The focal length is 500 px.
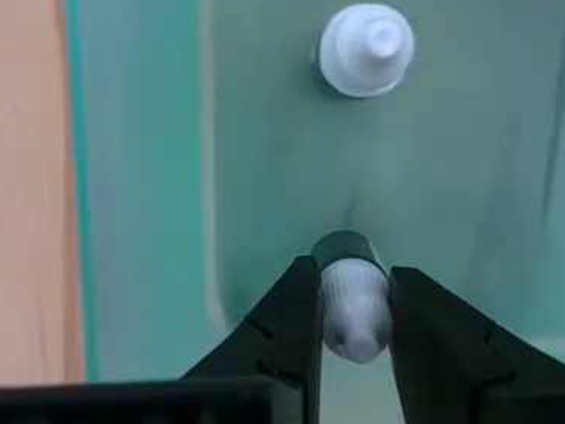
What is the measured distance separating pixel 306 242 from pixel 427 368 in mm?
65

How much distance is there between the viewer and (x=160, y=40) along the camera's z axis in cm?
12.5

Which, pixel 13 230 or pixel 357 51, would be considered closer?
pixel 357 51

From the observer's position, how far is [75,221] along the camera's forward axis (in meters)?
0.135

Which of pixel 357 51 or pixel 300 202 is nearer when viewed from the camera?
pixel 357 51

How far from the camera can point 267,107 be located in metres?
0.128

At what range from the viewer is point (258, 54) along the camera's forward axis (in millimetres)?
125

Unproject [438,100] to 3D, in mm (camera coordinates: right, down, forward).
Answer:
(41, -30, 128)

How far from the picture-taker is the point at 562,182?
0.133m

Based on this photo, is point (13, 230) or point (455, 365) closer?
point (455, 365)

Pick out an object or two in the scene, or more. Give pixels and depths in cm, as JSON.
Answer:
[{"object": "small white-capped food-coloring bottle", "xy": [352, 300], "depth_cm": 10.0}, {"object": "translucent green plastic bin", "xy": [464, 117], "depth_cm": 12.9}]

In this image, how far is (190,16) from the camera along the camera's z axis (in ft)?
0.404

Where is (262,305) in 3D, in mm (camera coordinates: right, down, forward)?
(-3, 15, 81)

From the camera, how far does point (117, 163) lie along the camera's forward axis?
13.1 centimetres

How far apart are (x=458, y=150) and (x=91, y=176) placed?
97mm

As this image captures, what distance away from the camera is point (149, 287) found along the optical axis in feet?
0.454

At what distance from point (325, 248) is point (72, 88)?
0.249 ft

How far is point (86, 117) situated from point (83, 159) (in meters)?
0.011
